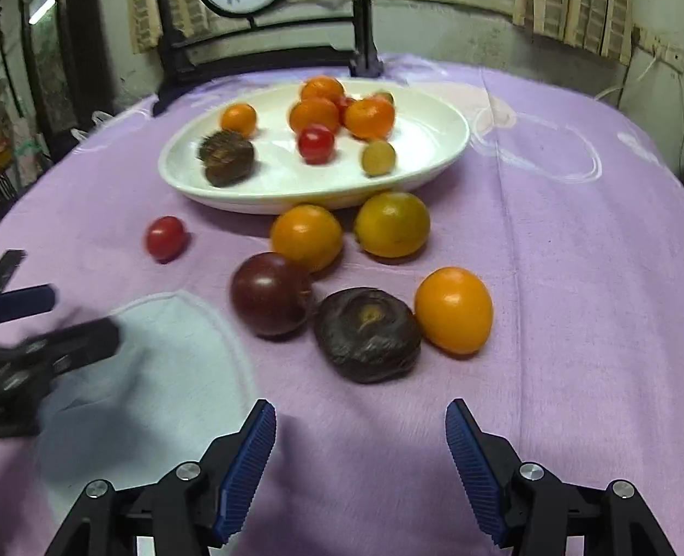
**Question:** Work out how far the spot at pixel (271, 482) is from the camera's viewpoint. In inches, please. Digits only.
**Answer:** 4.5

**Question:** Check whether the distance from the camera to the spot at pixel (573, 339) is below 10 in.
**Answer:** yes

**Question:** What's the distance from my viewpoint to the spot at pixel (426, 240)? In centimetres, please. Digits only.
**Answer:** 19.7

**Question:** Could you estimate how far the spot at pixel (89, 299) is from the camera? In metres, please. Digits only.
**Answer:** 0.190

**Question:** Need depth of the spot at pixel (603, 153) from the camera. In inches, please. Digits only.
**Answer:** 10.4

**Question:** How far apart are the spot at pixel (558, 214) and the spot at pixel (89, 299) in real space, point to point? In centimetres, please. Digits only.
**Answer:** 34.0

